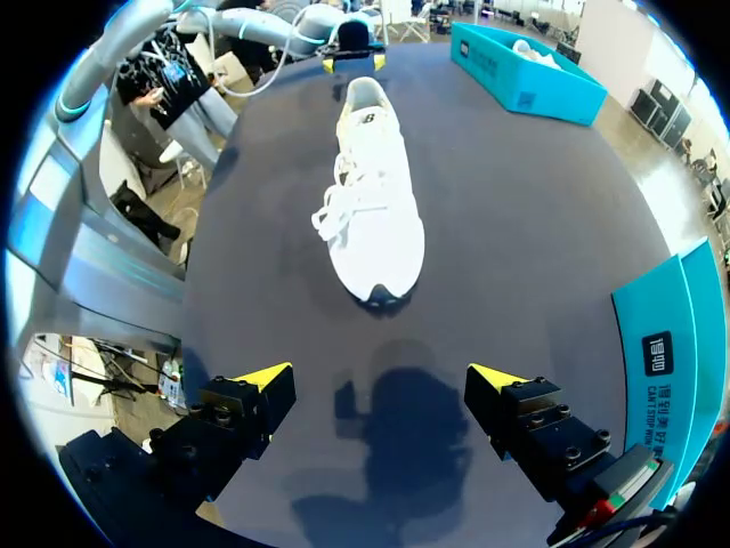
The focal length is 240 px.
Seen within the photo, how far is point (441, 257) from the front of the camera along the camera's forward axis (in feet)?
0.889

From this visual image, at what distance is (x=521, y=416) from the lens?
2.38 inches

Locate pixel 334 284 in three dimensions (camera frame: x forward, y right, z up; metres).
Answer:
(0.272, -0.053, -0.005)

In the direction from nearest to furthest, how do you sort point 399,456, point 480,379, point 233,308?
point 480,379 → point 399,456 → point 233,308

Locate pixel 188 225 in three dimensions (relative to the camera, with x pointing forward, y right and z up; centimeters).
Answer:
(137.4, -148.1, 42.6)

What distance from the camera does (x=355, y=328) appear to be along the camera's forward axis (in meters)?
0.254

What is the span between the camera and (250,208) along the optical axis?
32.9 cm

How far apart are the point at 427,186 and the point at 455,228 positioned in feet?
0.246

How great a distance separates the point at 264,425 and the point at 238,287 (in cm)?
26.0

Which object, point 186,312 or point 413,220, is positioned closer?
point 413,220

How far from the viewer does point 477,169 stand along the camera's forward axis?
311mm

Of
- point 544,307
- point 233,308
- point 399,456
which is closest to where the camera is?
point 399,456

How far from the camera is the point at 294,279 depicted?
0.280 metres

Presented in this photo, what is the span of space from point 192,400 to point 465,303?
39.7 cm

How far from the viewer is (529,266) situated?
0.842ft

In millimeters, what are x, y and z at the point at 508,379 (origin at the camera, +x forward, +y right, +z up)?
(83, 52, -41)

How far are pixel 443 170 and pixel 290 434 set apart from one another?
1.306 feet

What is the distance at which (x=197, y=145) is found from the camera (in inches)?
36.73

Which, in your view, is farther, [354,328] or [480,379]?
[354,328]

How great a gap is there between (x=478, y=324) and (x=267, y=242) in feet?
0.940

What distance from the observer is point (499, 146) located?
0.326 meters

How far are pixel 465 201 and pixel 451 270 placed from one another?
103 mm

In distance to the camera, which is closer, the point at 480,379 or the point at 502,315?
the point at 480,379
